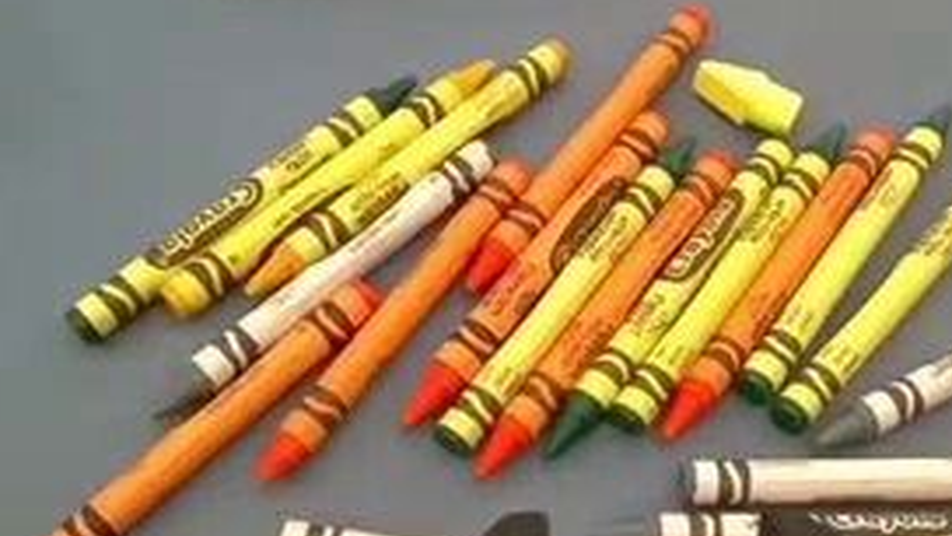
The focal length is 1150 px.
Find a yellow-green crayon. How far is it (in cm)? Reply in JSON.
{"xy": [110, 306], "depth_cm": 23.0}
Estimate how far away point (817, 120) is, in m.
0.268
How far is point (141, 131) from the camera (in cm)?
25.4
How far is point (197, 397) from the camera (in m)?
0.227
